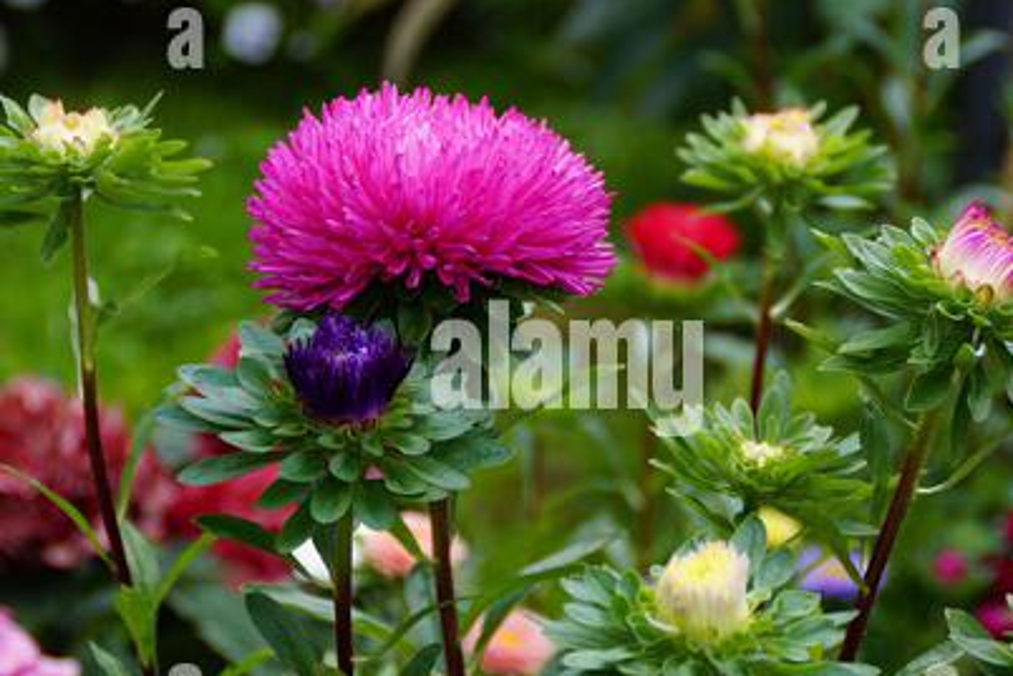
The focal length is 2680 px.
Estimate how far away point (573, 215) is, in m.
0.66
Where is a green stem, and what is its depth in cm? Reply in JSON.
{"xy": [91, 412], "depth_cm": 71.6}
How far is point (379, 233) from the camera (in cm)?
64.1
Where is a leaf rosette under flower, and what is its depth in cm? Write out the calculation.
Location: (328, 445)
Opposite edges: (165, 409), (505, 457)
Apparent size = √((505 - 165)² + (457 - 409)²) = 343 px
Physical size ≈ 8.3 cm
Distance from the camera = focal length · physical size / apparent size = 2680 · 8.3 / 343 = 64.9 cm
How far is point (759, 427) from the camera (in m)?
0.70
